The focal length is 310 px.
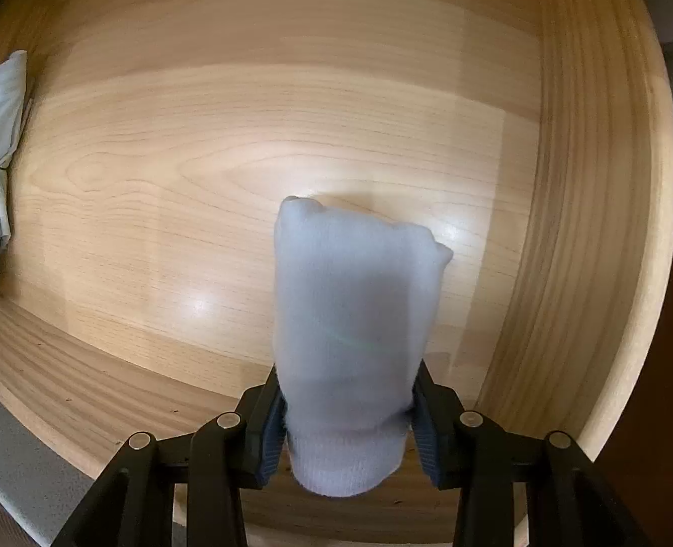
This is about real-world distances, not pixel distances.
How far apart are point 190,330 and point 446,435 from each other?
0.457 ft

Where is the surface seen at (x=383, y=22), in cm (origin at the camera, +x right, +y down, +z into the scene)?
(2.2, -12.6, 11.6)

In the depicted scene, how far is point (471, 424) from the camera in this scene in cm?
7.0

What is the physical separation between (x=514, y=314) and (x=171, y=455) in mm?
156

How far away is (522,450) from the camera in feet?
0.202

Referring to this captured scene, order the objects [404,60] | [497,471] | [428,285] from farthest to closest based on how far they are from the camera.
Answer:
[404,60] > [428,285] > [497,471]

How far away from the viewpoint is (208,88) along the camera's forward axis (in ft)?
0.421

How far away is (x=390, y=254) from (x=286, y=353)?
0.040m

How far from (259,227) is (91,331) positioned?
0.147 meters

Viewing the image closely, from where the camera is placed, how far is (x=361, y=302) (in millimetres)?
83

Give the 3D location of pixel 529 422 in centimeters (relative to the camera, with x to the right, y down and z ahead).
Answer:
(8.2, 6.3, 10.3)

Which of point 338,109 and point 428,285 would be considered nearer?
point 428,285

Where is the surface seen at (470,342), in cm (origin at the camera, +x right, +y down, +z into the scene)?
(7.0, 3.6, 14.9)

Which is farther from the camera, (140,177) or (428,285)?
(140,177)

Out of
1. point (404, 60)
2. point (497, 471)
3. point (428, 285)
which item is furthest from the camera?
point (404, 60)

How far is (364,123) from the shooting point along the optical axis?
0.424 ft

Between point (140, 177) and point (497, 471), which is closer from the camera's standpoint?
point (497, 471)

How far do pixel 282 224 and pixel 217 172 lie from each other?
7.8cm

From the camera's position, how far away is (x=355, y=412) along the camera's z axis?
0.086m

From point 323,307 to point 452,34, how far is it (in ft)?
0.486

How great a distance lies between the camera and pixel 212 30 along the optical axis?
0.120 metres

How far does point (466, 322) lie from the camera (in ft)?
0.481

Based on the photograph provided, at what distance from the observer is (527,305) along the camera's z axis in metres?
0.127
